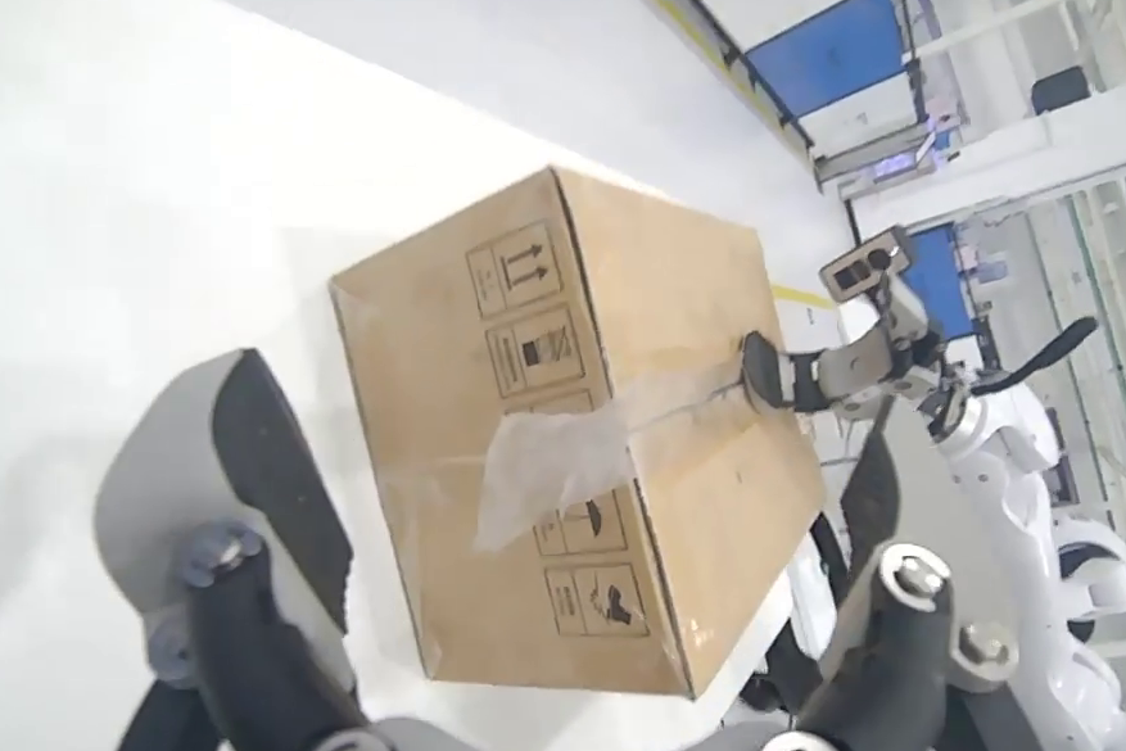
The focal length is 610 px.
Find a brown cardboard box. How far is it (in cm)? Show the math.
Position in the image: (591, 505)
Edges: (522, 182), (653, 691)
Span in the image = sqrt((653 - 522)^2 + (691 - 182)^2) = 526 px
Actual span: about 22.6 cm
Depth = focal length * actual span / span in the image = 610 * 22.6 / 526 = 26.2 cm
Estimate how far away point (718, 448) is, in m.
0.34
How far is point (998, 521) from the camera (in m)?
0.47
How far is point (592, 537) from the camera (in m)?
0.27
